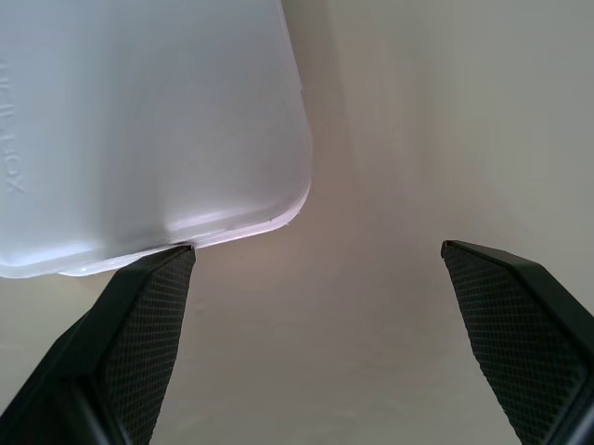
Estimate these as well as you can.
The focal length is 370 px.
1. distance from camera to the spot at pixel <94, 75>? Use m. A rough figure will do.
0.10 meters
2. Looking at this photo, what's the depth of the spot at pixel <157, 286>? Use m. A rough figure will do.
0.07 meters
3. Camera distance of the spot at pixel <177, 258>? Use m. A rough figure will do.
0.08 meters
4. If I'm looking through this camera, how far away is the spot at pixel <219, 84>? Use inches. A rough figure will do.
4 inches
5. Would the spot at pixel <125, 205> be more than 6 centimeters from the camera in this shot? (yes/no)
Yes
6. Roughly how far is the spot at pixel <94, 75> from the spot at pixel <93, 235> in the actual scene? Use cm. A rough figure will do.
4 centimeters
